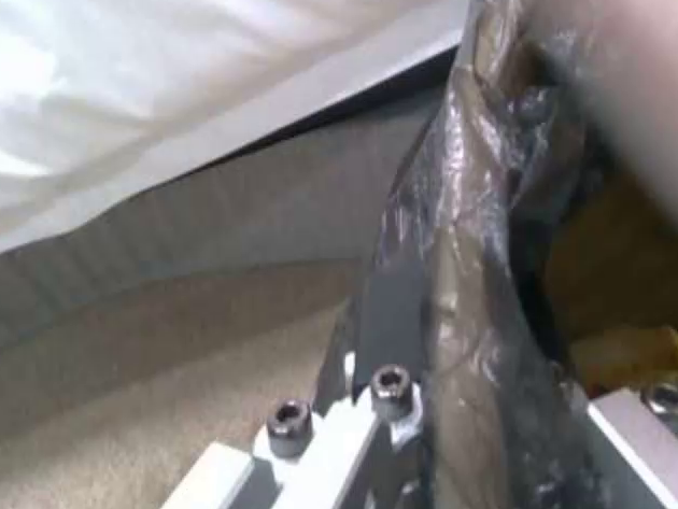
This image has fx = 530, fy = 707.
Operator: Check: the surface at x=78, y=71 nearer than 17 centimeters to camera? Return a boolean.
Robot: false
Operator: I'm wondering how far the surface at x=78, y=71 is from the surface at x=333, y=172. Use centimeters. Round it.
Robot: 26 centimeters
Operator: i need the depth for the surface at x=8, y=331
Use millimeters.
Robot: 740 millimeters
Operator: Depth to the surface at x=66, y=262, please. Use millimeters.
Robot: 685 millimeters
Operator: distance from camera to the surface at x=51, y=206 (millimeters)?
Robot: 436 millimeters
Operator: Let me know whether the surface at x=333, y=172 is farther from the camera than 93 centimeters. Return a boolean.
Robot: false
